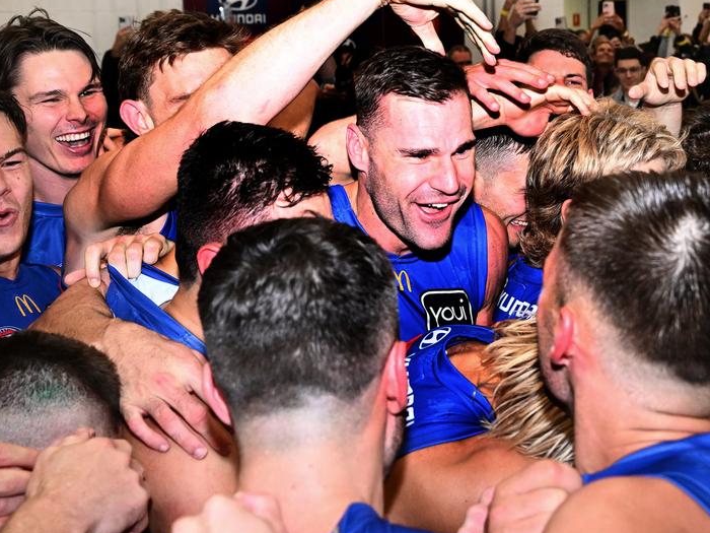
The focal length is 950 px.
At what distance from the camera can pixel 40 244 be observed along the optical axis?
402 centimetres

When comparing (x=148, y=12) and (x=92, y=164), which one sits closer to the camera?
(x=92, y=164)

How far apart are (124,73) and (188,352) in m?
1.91

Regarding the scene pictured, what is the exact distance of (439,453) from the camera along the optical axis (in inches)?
92.6

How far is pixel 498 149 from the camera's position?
13.7 ft

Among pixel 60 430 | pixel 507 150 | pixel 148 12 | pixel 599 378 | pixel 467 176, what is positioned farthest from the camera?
pixel 148 12

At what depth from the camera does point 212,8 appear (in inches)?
457

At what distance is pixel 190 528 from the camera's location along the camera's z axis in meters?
1.37

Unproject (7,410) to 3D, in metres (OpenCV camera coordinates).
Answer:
(-0.76, 0.31, 2.07)

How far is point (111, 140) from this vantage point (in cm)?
489

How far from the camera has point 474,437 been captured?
2403 mm

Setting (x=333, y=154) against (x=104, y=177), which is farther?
(x=333, y=154)

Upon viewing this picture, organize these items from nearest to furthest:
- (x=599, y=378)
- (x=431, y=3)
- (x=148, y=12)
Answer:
(x=599, y=378) → (x=431, y=3) → (x=148, y=12)

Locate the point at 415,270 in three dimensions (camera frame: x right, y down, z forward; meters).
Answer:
(0.24, 0.02, 3.70)

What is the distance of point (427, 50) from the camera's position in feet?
11.6

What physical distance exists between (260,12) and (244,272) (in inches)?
433

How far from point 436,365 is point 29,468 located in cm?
108

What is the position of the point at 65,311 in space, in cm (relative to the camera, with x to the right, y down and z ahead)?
(-89, 14, 291)

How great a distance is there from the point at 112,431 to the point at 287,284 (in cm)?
82

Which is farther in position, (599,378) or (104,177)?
(104,177)

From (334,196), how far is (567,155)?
39.3 inches

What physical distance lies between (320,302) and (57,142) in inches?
105

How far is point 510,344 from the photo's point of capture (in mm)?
2407
